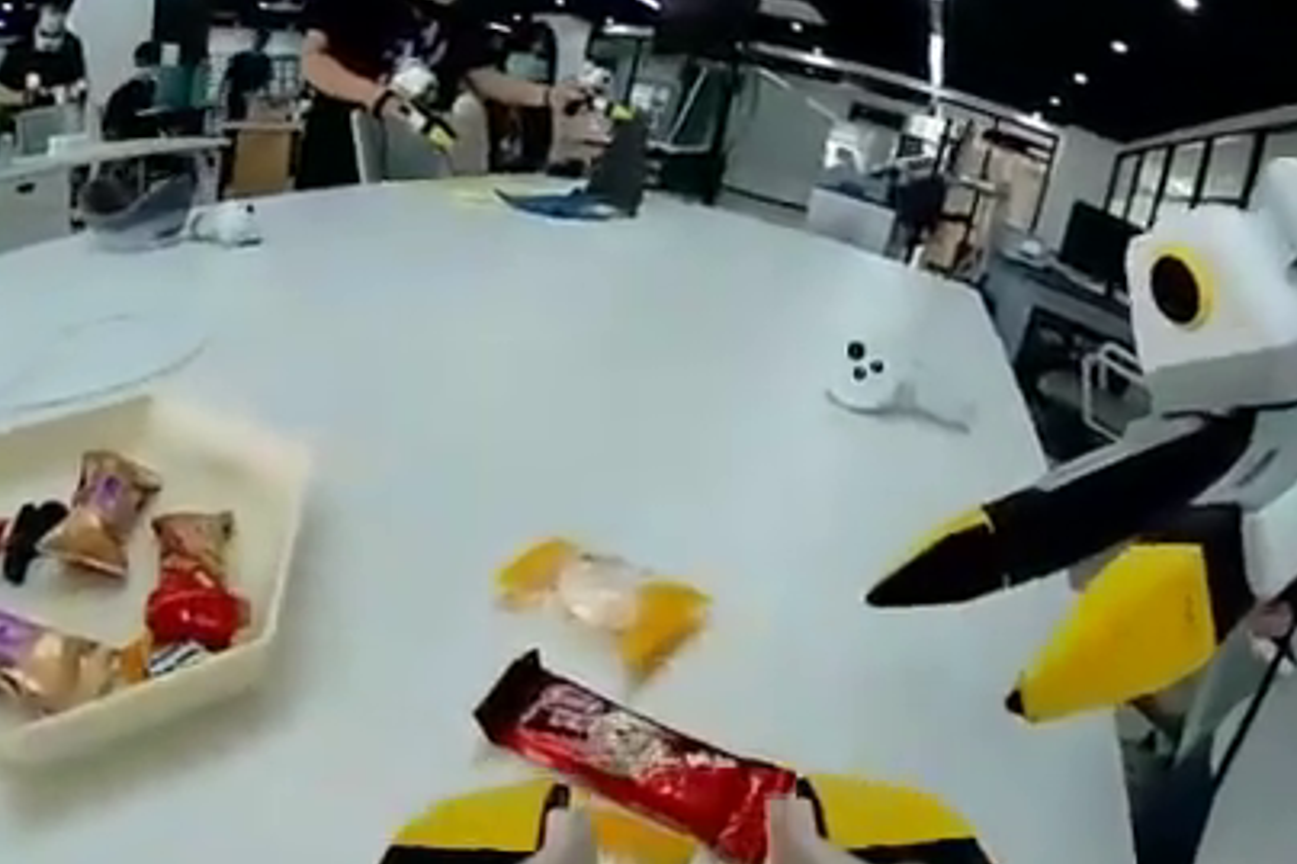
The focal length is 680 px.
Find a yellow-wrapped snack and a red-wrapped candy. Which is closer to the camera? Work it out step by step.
Yellow-wrapped snack: at (601, 592), depth ≈ 23.9 cm
Red-wrapped candy: at (701, 791), depth ≈ 17.7 cm
Depths: 17.7 < 23.9
Answer: red-wrapped candy
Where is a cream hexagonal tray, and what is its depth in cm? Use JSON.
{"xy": [216, 464], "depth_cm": 25.8}
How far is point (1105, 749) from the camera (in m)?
0.223
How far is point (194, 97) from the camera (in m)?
2.632
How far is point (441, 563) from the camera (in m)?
0.260
